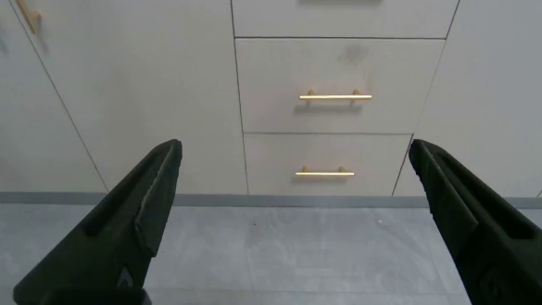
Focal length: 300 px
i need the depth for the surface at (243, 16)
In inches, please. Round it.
22 inches
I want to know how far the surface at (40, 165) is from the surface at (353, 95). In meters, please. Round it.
0.87 meters
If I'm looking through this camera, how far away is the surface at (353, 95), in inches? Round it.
26 inches
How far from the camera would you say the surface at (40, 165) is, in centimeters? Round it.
87 centimeters
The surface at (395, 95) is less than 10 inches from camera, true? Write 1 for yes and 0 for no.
0
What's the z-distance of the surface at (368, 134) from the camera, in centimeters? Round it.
73 centimeters
